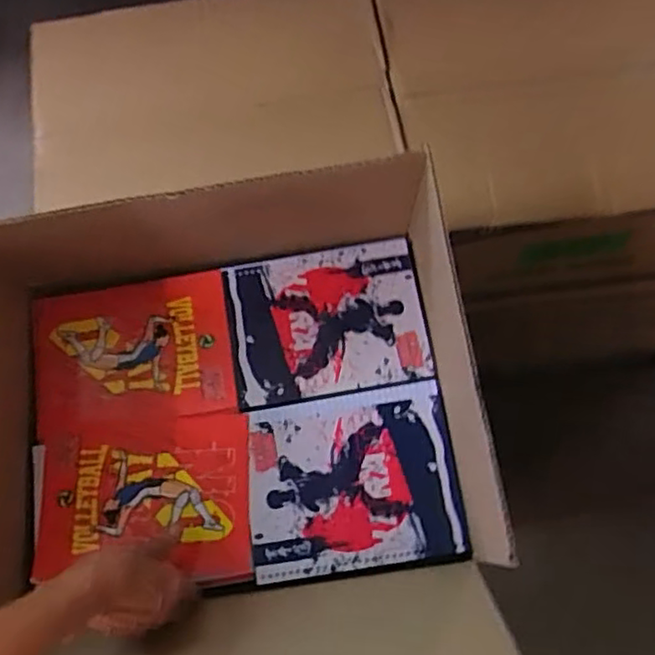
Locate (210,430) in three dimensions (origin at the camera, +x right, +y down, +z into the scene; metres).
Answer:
(-0.114, 0.100, 0.649)

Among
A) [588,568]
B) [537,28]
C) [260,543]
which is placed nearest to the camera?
[260,543]

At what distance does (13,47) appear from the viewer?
4.253ft

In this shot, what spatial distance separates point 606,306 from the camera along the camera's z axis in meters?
0.974

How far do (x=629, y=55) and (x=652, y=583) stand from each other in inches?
27.26

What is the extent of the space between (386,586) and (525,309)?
523mm

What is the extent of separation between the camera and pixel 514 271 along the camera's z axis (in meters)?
0.887

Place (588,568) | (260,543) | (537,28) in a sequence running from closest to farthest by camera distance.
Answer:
(260,543), (537,28), (588,568)

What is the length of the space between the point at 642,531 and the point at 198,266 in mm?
713

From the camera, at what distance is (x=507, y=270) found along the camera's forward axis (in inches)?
34.63

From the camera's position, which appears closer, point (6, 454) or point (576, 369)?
point (6, 454)

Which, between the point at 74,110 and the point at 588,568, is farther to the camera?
the point at 588,568

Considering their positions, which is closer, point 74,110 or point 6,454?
point 6,454

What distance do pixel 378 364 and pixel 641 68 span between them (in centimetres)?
46.0

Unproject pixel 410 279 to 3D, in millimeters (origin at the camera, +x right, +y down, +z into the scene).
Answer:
(87, -50, 696)

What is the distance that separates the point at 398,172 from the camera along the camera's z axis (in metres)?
0.550

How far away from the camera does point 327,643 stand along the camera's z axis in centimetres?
51.7

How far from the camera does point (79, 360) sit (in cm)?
67.9

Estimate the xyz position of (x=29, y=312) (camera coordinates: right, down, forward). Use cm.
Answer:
(-30.7, -1.5, 68.7)

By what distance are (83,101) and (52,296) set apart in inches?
9.60

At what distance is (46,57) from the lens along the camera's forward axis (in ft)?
2.617

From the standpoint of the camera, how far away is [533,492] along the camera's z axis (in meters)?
0.976

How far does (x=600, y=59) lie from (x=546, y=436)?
1.706 feet
